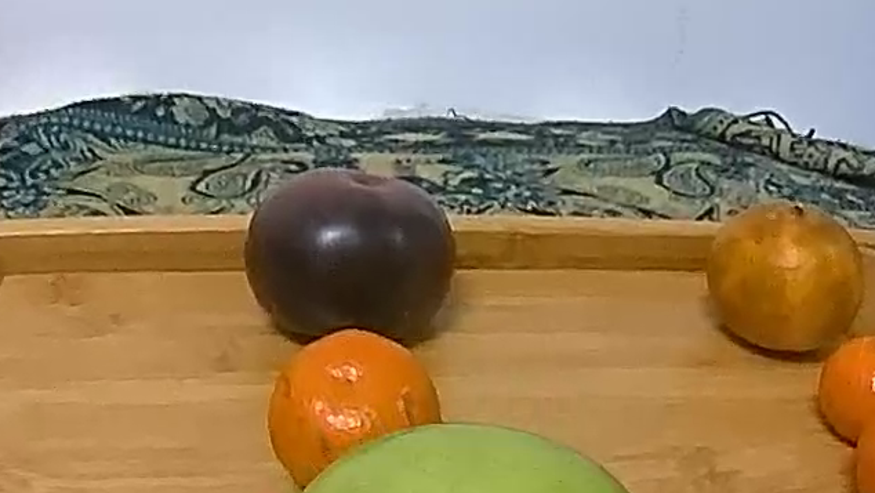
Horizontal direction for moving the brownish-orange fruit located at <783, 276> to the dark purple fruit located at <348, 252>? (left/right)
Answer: left
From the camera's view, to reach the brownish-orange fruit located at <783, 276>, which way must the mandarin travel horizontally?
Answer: right
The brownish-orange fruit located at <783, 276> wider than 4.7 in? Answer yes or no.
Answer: no
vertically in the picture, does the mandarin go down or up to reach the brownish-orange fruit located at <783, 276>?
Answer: up
